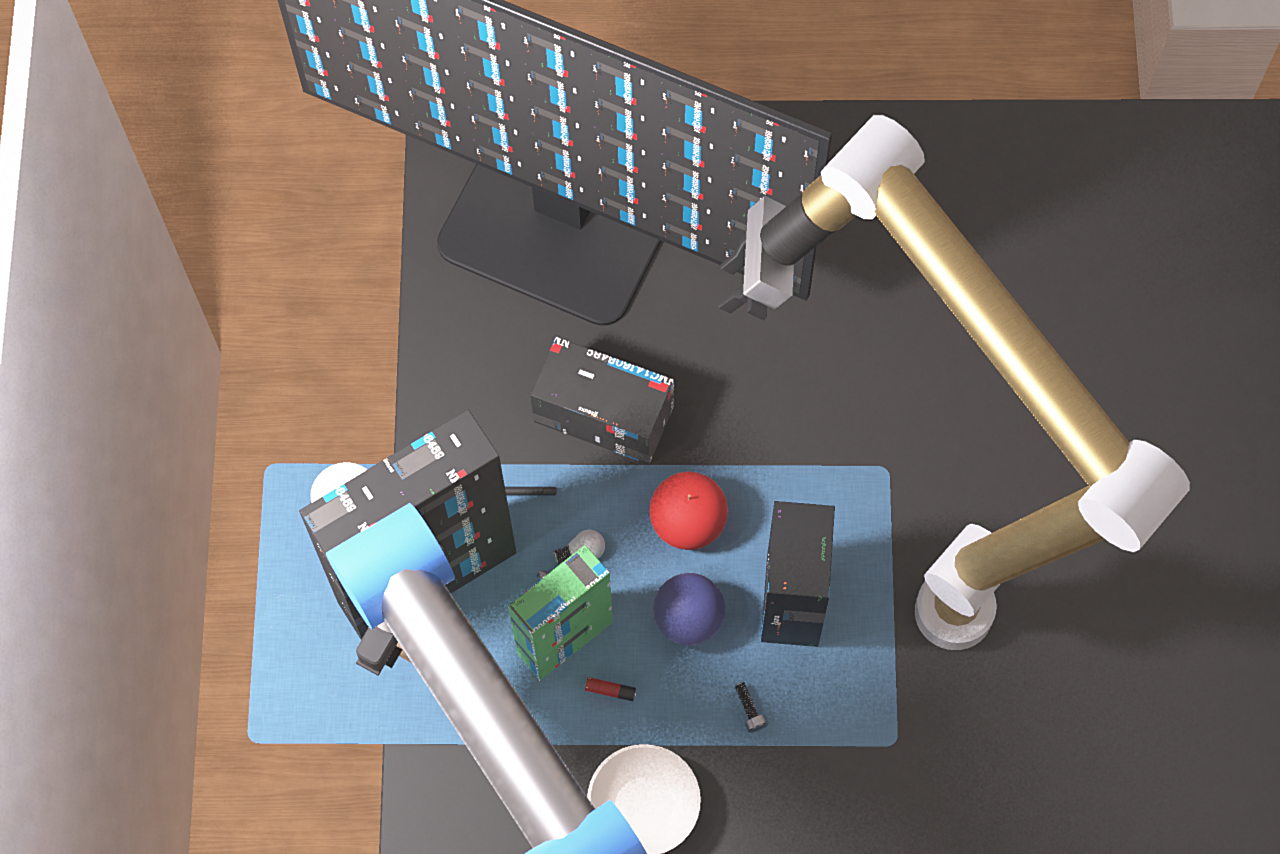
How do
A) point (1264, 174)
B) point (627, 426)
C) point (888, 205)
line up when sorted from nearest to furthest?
point (888, 205) < point (627, 426) < point (1264, 174)

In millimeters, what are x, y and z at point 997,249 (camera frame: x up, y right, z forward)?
(191, 384, 2679)

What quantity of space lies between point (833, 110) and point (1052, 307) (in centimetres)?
32.8

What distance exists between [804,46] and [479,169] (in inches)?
41.13

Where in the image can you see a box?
(797, 573)

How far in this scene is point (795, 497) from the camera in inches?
101.61

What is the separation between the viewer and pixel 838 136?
2728mm

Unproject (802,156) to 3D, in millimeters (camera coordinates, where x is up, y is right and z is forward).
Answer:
(247, 148, 2275)

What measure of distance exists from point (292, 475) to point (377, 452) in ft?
2.675

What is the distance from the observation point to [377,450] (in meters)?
3.410

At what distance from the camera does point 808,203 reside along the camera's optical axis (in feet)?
7.091

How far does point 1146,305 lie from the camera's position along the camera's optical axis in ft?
8.709

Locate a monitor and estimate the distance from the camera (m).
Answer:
(558, 142), 2.480 m

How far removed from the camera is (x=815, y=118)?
2.736 metres

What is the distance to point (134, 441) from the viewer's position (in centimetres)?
288.7

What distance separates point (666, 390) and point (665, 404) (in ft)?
0.056

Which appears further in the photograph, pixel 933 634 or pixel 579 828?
pixel 933 634

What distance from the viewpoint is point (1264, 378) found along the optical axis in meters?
2.624

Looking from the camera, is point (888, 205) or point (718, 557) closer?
point (888, 205)
